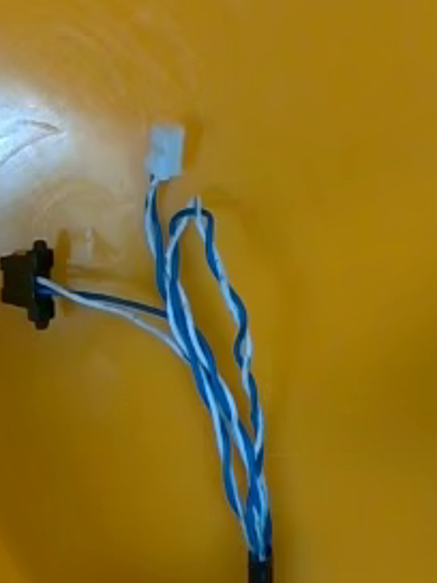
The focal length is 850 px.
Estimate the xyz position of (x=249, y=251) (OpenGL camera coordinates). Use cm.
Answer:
(0.6, 0.7, -15.3)

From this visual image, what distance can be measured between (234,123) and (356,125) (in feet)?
0.070

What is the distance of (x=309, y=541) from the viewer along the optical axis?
0.168 meters

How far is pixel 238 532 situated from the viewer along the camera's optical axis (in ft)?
0.558

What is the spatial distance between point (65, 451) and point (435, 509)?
0.239 feet

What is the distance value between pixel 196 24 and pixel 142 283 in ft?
0.156

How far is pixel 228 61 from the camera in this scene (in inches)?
5.68

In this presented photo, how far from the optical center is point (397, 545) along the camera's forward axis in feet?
0.543

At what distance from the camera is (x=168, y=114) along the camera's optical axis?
0.148 meters

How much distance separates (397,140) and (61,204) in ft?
0.202

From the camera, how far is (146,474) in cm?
17.0

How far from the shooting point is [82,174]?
0.154m

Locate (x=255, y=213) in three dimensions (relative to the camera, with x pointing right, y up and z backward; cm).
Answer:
(0.7, 1.4, -15.1)

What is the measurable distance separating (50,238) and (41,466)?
0.152 ft

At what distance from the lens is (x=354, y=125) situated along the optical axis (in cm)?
14.4

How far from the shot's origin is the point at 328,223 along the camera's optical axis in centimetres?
15.0

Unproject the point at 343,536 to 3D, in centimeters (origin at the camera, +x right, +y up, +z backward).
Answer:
(2.5, -4.8, -16.7)
